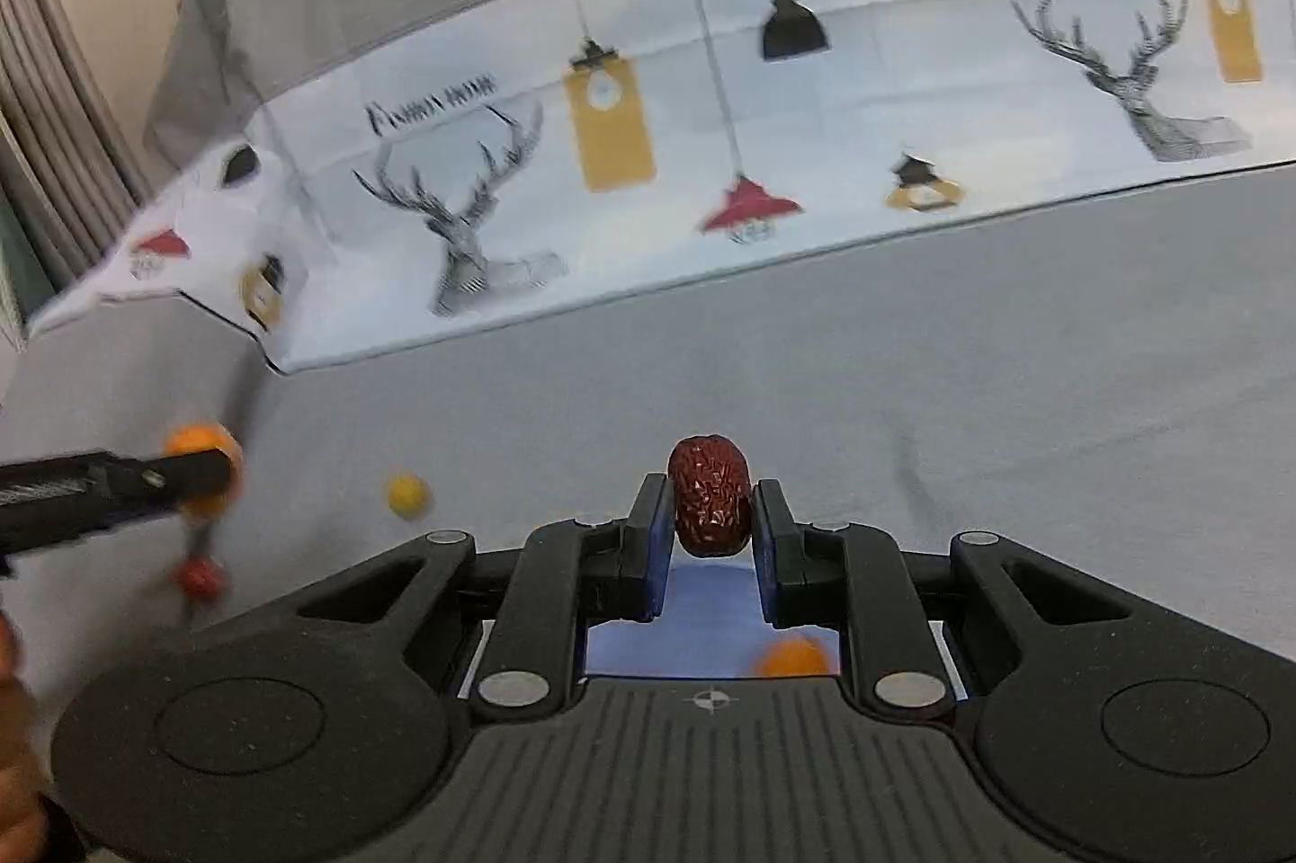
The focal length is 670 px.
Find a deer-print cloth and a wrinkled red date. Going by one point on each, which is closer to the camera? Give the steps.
Deer-print cloth: pixel (810, 112), depth ≈ 53.8 cm
Wrinkled red date: pixel (709, 508), depth ≈ 13.2 cm
Compare the depths: 13.2 < 53.8
Closer: wrinkled red date
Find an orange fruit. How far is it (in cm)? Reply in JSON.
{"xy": [792, 658], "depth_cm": 23.7}
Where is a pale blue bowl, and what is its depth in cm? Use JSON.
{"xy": [711, 620], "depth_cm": 27.9}
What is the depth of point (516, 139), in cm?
57.0
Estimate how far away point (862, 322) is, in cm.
41.1
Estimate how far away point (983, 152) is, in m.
0.510
